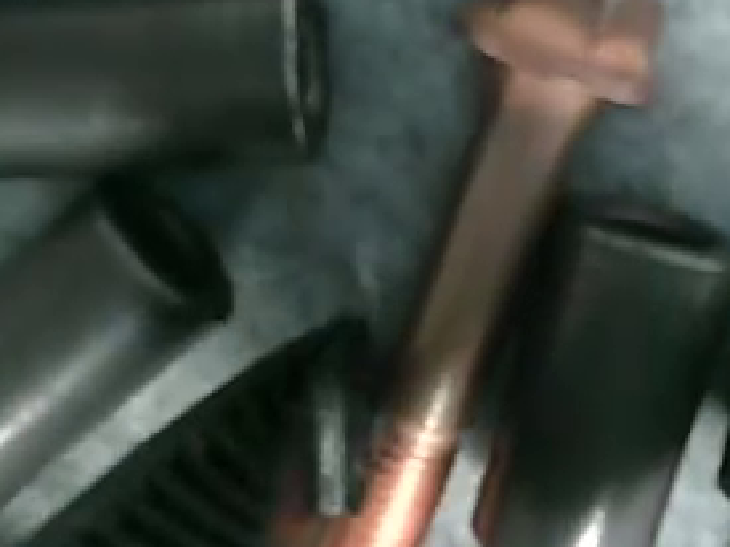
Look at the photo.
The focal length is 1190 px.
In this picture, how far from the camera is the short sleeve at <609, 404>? About 10.3 centimeters
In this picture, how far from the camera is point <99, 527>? About 9.5 centimeters
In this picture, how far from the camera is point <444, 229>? About 10.7 centimeters
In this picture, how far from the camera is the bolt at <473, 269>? About 10.5 centimeters
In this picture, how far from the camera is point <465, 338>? About 10.7 centimeters
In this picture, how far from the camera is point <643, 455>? About 10.5 centimeters
